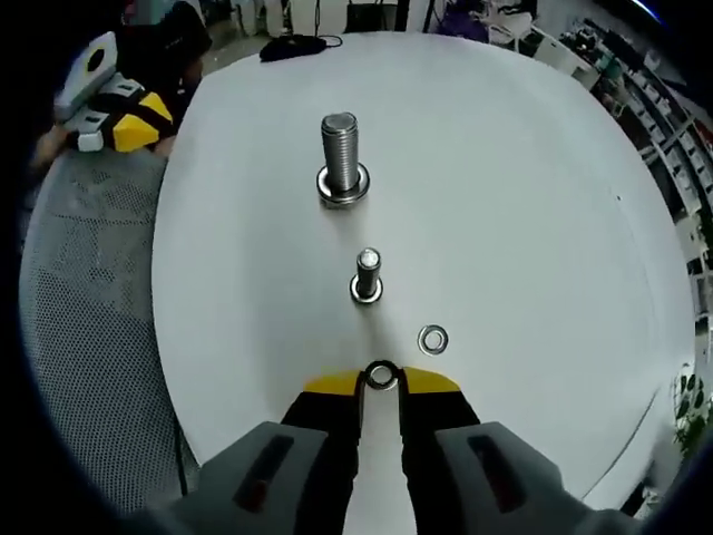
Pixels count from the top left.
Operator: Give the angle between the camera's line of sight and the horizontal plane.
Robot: 73°
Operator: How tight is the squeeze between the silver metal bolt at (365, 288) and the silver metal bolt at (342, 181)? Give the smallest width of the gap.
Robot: 45 mm
